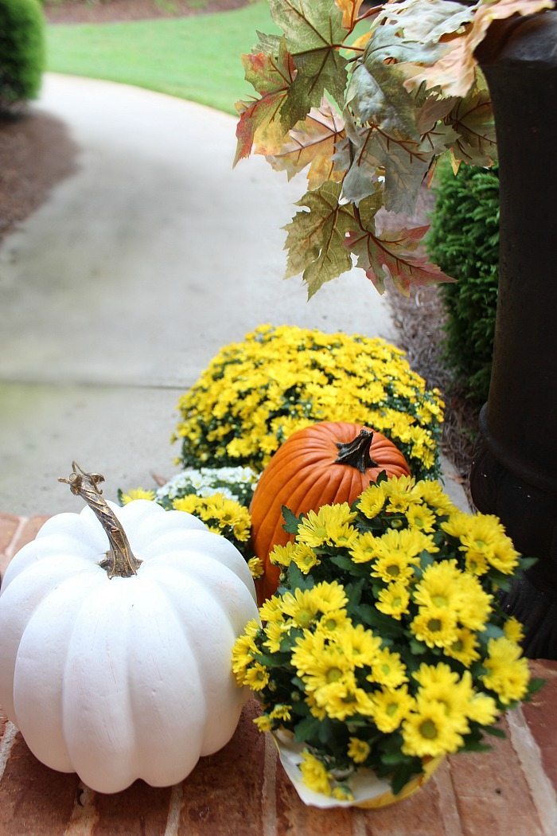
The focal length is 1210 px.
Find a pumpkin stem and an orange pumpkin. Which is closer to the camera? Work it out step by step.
Pumpkin stem: at (107, 521), depth ≈ 117.9 cm
Orange pumpkin: at (315, 482), depth ≈ 144.7 cm
Depths: 117.9 < 144.7
Closer to the camera: pumpkin stem
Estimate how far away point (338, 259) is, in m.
1.275
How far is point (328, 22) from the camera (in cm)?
114.2
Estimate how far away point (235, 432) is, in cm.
179.3
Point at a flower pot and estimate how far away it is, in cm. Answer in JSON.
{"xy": [356, 783], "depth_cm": 108.4}
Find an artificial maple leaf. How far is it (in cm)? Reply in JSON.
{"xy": [270, 100], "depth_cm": 119.5}
